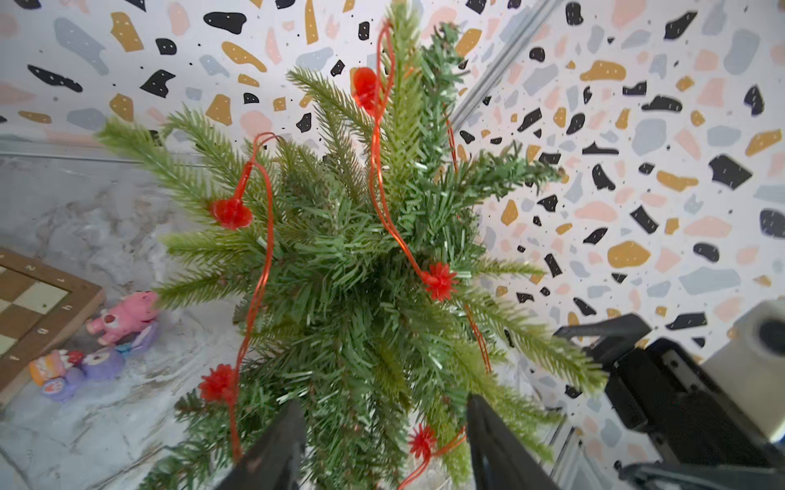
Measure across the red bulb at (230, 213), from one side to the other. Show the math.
Physical size: about 1.5 cm
Edges: (219, 223), (242, 204)
Apparent size = sqrt((242 - 219)^2 + (223 - 204)^2) = 30 px
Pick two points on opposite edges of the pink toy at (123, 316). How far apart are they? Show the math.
Physical size: about 3.4 cm
Edges: (117, 304), (133, 332)
Apparent size = sqrt((133 - 117)^2 + (332 - 304)^2) = 32 px
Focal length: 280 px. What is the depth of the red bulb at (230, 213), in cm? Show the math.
Depth = focal length * physical size / apparent size = 280 * 1.5 / 30 = 14.0 cm
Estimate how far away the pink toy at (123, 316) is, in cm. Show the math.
Depth = focal length * physical size / apparent size = 280 * 3.4 / 32 = 29.8 cm
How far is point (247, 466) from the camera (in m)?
0.064
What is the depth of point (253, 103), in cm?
47.8
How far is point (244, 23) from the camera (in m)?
0.381
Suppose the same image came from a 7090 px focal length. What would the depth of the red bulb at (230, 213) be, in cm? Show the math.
Depth = focal length * physical size / apparent size = 7090 * 1.5 / 30 = 354.5 cm
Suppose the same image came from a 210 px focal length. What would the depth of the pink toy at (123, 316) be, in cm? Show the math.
Depth = focal length * physical size / apparent size = 210 * 3.4 / 32 = 22.3 cm
